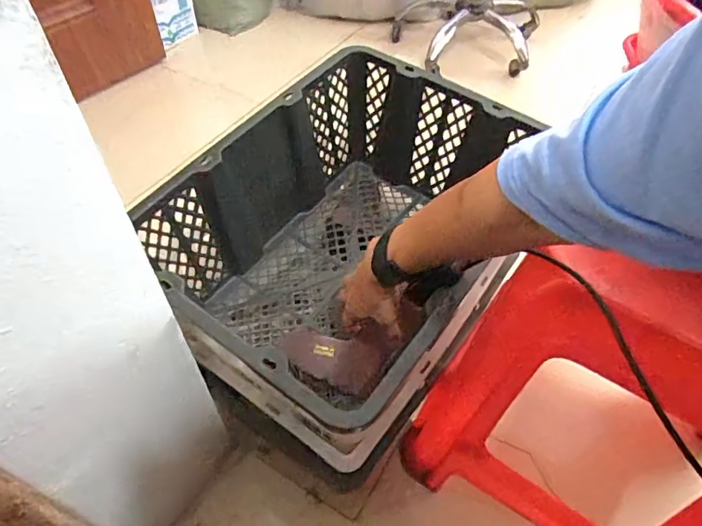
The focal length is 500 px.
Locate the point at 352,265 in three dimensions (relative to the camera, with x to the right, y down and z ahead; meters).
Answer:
(0.003, 0.004, 0.763)

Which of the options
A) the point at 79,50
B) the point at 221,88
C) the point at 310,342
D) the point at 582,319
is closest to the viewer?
the point at 582,319

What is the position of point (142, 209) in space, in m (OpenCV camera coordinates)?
(-0.235, -0.061, 0.563)

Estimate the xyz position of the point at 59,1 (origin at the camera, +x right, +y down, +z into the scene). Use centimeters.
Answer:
(-75.7, -67.8, 129.7)

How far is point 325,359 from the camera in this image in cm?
64.9

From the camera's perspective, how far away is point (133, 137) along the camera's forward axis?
165.4 cm

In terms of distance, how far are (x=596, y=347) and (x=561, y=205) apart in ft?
0.569

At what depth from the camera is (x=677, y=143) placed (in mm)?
236

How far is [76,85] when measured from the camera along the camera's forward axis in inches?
60.58

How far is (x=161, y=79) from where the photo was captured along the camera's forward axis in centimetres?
160.4

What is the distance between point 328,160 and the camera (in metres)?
0.848

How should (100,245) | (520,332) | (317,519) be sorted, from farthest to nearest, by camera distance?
1. (317,519)
2. (520,332)
3. (100,245)

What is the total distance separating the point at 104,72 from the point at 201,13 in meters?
0.432

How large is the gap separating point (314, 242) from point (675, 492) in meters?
0.644

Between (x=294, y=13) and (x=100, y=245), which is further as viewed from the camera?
(x=294, y=13)

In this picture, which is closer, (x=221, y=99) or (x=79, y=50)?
(x=79, y=50)

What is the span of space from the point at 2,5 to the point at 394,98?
595 millimetres

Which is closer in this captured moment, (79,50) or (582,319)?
(582,319)

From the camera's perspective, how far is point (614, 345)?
16.44 inches

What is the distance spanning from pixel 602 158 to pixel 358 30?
173.0cm

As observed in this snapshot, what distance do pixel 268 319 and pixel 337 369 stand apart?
0.150 metres

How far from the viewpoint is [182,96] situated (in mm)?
1663

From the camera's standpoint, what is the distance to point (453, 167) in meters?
0.791
